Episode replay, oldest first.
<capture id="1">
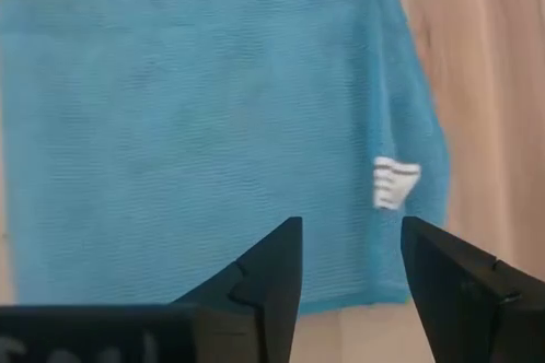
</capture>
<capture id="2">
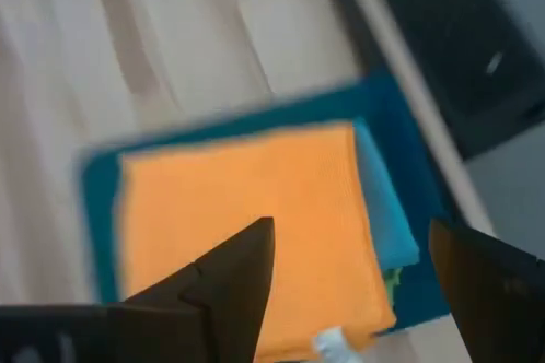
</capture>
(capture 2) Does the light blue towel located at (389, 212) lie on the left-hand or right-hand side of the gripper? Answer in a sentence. The side of the gripper that the light blue towel located at (389, 212) is on is the right.
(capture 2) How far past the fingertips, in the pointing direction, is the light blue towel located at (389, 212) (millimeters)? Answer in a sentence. Measured along the approach axis, the fingertips are short of the light blue towel located at (389, 212) by 108 millimetres.
